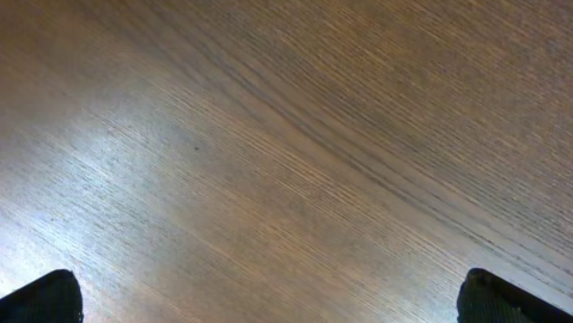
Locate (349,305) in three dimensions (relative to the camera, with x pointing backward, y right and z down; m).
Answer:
(-0.264, 0.042, 0.096)

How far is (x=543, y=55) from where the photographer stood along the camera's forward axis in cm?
18.3

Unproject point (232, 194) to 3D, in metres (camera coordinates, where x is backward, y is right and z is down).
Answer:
(-0.256, -0.036, 0.022)

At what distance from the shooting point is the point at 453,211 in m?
0.222

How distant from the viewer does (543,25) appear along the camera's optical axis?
0.179 meters

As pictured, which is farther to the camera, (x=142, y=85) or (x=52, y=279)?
(x=142, y=85)

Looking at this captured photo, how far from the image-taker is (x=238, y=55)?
0.221m

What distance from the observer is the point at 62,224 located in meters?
0.309

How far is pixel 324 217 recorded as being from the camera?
0.801 feet

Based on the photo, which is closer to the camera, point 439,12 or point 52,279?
point 52,279

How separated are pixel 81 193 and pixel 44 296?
0.236m

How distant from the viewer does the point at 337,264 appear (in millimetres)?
254

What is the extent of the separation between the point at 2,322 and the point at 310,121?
0.579 ft

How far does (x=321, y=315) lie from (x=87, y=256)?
0.636ft

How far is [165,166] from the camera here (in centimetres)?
26.2

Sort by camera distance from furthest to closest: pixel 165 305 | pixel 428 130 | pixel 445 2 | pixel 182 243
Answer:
pixel 165 305 → pixel 182 243 → pixel 428 130 → pixel 445 2

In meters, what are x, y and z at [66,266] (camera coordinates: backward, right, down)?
(-0.326, -0.188, 0.089)

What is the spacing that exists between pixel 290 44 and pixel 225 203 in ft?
0.370

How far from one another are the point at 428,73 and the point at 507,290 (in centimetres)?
14.0

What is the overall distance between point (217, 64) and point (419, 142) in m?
0.123

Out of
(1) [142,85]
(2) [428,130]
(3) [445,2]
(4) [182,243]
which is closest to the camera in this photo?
(3) [445,2]

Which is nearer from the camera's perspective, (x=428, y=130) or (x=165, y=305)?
(x=428, y=130)

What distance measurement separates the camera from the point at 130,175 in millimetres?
272
